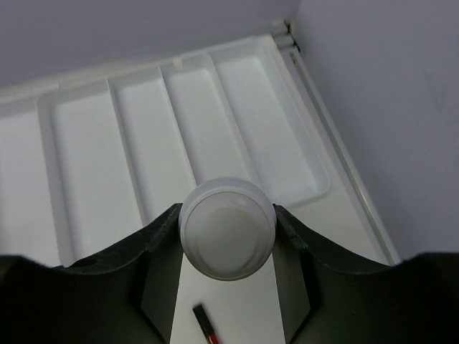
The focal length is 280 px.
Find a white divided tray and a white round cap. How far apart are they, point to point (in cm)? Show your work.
White divided tray: pixel (99, 155), depth: about 41.0 cm
White round cap: pixel (226, 218), depth: about 10.7 cm
Gap in the image plane: about 19.0 cm
Depth gap = 41.0 - 10.7 = 30.3 cm
Straight-line distance = sqrt(gap in the image plane^2 + depth gap^2) = sqrt(19.0^2 + 30.3^2) = 35.8 cm
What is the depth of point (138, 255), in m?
0.080
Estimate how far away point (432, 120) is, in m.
0.320
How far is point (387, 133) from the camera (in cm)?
39.0
